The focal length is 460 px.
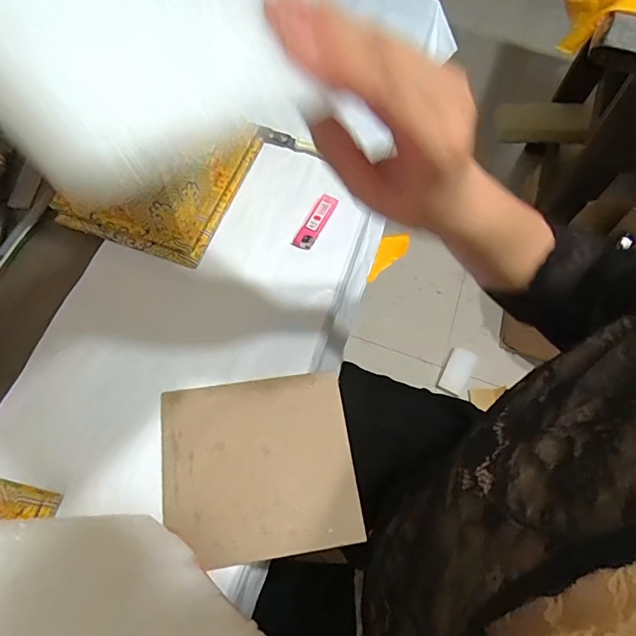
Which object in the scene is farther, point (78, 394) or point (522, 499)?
point (78, 394)

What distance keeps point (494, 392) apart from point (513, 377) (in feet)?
0.22

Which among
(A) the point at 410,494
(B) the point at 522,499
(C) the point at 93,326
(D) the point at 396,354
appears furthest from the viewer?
(D) the point at 396,354

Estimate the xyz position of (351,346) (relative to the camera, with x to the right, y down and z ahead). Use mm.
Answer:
(91, 77, 1248)

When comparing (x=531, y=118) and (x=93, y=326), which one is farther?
(x=531, y=118)

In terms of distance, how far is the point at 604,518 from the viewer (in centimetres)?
21.8

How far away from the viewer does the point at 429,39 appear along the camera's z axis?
76.3cm

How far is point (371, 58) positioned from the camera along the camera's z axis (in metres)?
0.19

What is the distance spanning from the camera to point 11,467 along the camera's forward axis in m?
0.40

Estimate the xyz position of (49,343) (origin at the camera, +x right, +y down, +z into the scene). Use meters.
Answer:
(-0.254, 0.024, 0.435)

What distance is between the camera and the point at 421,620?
0.28m

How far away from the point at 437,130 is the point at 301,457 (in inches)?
12.23

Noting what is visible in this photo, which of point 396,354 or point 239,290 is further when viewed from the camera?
point 396,354

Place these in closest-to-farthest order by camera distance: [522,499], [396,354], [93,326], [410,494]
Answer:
[522,499] → [410,494] → [93,326] → [396,354]

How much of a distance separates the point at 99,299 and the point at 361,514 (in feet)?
1.05

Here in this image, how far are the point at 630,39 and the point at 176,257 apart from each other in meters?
0.75

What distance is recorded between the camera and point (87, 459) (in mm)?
413

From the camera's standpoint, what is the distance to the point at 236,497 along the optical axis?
40.1 centimetres

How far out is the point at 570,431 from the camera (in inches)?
10.26

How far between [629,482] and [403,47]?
0.23 m

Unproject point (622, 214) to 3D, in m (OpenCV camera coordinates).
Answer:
(0.710, -0.241, 1.071)

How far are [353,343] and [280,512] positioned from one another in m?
0.86

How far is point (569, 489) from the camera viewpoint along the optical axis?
24.1 cm
